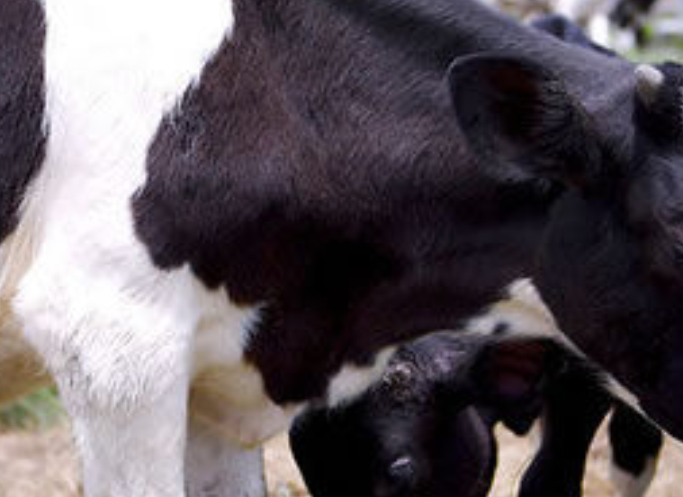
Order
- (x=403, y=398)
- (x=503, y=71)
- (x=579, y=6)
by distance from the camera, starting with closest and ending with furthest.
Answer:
1. (x=503, y=71)
2. (x=403, y=398)
3. (x=579, y=6)

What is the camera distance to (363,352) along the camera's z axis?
3.61m

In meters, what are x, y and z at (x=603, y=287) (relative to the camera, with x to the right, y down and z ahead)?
(0.46, 0.07, 3.35)

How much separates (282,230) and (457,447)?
116cm

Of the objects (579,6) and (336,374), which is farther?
(579,6)

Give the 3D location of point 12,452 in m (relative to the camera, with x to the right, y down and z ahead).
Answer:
(-1.27, 0.79, 7.17)

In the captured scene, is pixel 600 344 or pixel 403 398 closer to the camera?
pixel 600 344

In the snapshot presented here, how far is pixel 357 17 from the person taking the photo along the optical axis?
357 cm

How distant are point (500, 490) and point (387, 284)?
3209 millimetres

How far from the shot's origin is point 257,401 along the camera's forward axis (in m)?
3.67

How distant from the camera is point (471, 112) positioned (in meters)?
3.28

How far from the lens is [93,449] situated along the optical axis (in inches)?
135

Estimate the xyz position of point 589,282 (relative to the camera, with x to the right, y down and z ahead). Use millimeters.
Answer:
(437, 59, 3353)

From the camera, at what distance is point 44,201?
3483 millimetres

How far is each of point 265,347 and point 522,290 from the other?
492 millimetres

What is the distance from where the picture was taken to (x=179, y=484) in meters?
3.48

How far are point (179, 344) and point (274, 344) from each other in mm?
225

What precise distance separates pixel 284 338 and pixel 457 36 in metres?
0.65

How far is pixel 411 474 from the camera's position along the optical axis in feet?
14.1

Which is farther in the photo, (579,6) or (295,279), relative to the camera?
(579,6)

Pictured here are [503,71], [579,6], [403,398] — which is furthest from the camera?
[579,6]

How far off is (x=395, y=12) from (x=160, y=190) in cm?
58

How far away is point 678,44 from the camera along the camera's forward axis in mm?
16414
